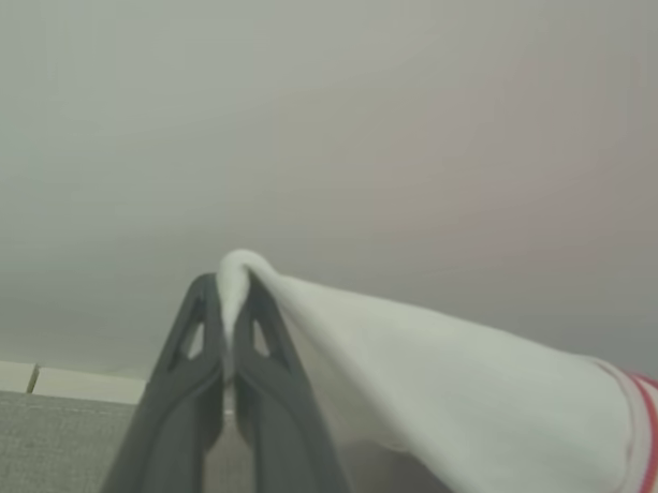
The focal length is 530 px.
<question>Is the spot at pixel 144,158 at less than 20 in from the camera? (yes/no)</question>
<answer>Yes.</answer>
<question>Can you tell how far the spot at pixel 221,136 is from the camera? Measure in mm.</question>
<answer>Approx. 288 mm.</answer>
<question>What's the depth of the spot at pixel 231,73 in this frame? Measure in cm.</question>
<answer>Approx. 26.8 cm.</answer>
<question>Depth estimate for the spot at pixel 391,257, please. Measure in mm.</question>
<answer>Approx. 344 mm.</answer>
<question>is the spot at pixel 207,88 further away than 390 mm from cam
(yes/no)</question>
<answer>No.</answer>
